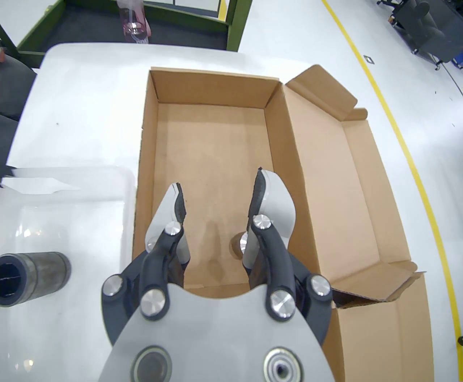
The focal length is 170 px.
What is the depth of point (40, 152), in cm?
25.9
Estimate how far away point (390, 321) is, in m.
0.25
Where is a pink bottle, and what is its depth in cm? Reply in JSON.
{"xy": [134, 22], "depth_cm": 51.7}
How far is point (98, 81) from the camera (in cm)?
31.1
